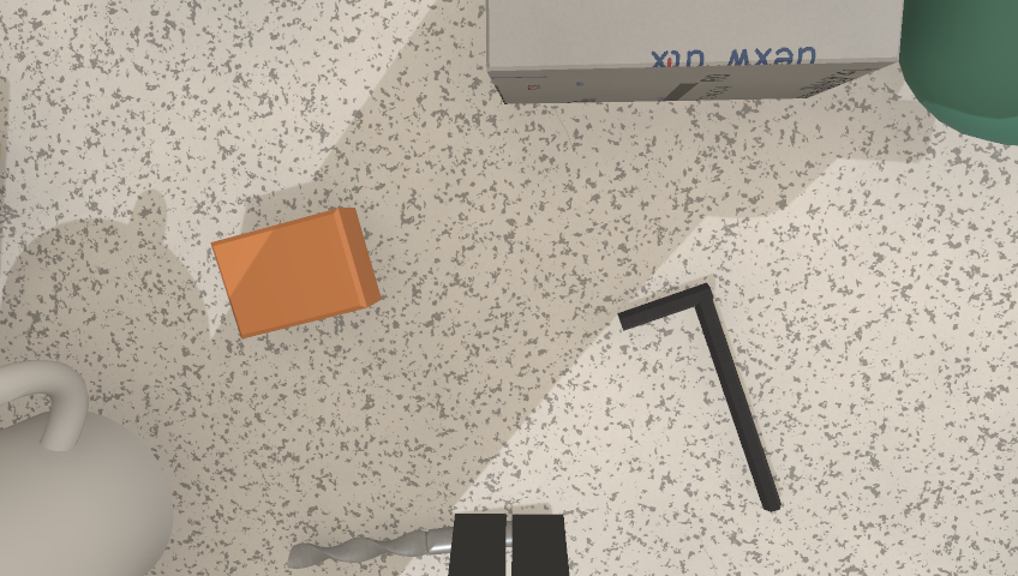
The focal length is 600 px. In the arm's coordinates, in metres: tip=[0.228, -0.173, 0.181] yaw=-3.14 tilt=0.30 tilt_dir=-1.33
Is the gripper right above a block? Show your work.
Block: at (297, 271)
Going straight down, the gripper lands at: (529, 401)
Offset right in the picture ≈ -0.072 m
Offset up in the picture ≈ 0.045 m
Picture right, in the arm's axes = (cos(yaw), sin(yaw)) = (cos(-3.14), sin(-3.14)) = (-1.000, -0.002)
Picture up, in the arm's axes = (-sin(yaw), cos(yaw)) = (0.002, -1.000)
Move = offset right × picture right + offset up × picture up = -0.072 × (-1.000, -0.002) + 0.045 × (0.002, -1.000) = (0.072, -0.045) m
New position = tip + move = (0.228, -0.173) + (0.072, -0.045) = (0.300, -0.218) m
Distance to move = √(0.072² + (-0.045)²) = 0.085 m
Lined up (within 0.02 m)? 0.085 ≥ 0.02, so no
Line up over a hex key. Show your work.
Hex key: at (724, 372)
Going straight down, the gripper lands at: (529, 401)
Offset right in the picture ≈ 0.063 m
Offset up in the picture ≈ 0.014 m
Picture right, in the arm's axes = (cos(yaw), sin(yaw)) = (cos(-3.14), sin(-3.14)) = (-1.000, -0.002)
Picture up, in the arm's axes = (-sin(yaw), cos(yaw)) = (0.002, -1.000)
Move = offset right × picture right + offset up × picture up = 0.063 × (-1.000, -0.002) + 0.014 × (0.002, -1.000) = (-0.063, -0.014) m
New position = tip + move = (0.228, -0.173) + (-0.063, -0.014) = (0.165, -0.187) m
Distance to move = √((-0.063)² + (-0.014)²) = 0.065 m
Lined up before the move (within 0.02 m)? 0.065 ≥ 0.02, so no
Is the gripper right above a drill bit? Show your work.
Drill bit: at (377, 547)
Going straight down, the gripper lands at: (529, 401)
Offset right in the picture ≈ -0.052 m
Offset up in the picture ≈ -0.054 m
Picture right, in the arm's axes = (cos(yaw), sin(yaw)) = (cos(-3.14), sin(-3.14)) = (-1.000, -0.002)
Picture up, in the arm's axes = (-sin(yaw), cos(yaw)) = (0.002, -1.000)
Move = offset right × picture right + offset up × picture up = -0.052 × (-1.000, -0.002) + (-0.054) × (0.002, -1.000) = (0.052, 0.054) m
New position = tip + move = (0.228, -0.173) + (0.052, 0.054) = (0.280, -0.119) m
Distance to move = √(0.052² + 0.054²) = 0.075 m
Lined up (within 0.02 m)? 0.075 ≥ 0.02, so no
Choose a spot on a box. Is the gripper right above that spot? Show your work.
Box: at (684, 48)
Going straight down, the gripper lands at: (529, 401)
Offset right in the picture ≈ 0.036 m
Offset up in the picture ≈ 0.103 m
Picture right, in the arm's axes = (cos(yaw), sin(yaw)) = (cos(-3.14), sin(-3.14)) = (-1.000, -0.002)
Picture up, in the arm's axes = (-sin(yaw), cos(yaw)) = (0.002, -1.000)
Move = offset right × picture right + offset up × picture up = 0.036 × (-1.000, -0.002) + 0.103 × (0.002, -1.000) = (-0.036, -0.103) m
New position = tip + move = (0.228, -0.173) + (-0.036, -0.103) = (0.192, -0.276) m
Distance to move = √((-0.036)² + (-0.103)²) = 0.109 m
Lined up (within 0.02 m)? 0.109 ≥ 0.02, so no
